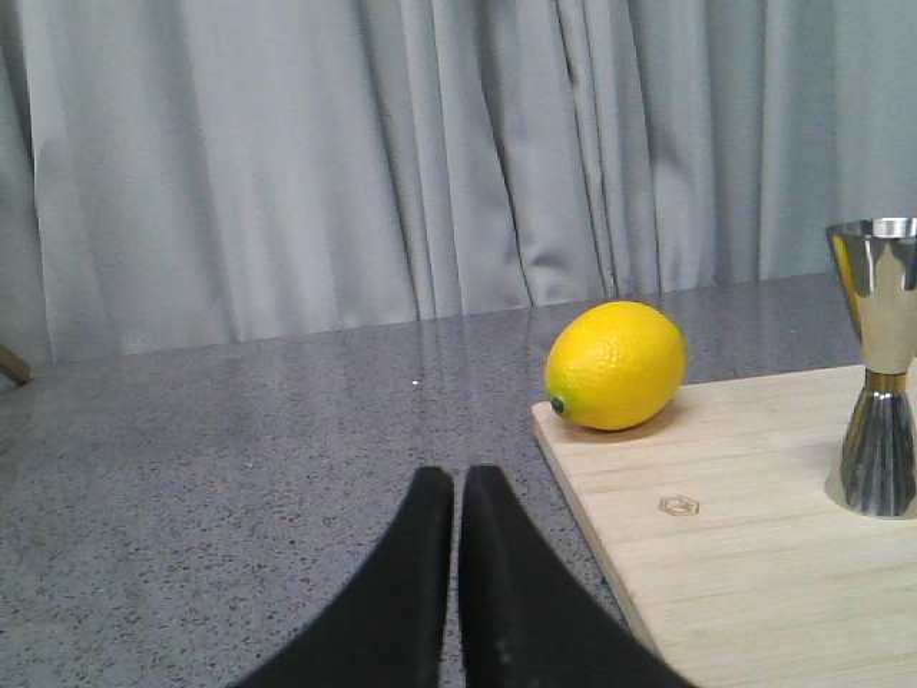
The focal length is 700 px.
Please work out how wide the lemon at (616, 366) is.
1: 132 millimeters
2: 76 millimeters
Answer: 2
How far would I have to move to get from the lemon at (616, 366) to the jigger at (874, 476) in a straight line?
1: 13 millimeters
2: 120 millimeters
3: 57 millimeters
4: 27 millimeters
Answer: 2
